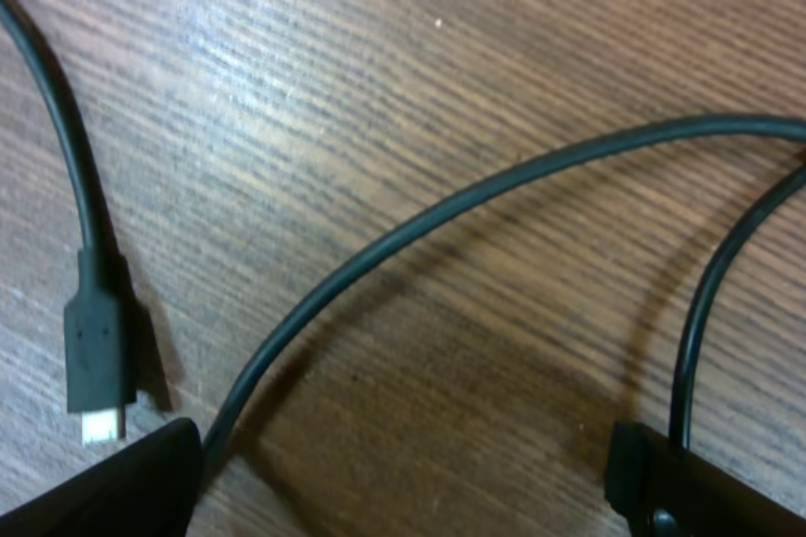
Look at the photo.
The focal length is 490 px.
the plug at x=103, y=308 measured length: 4 cm
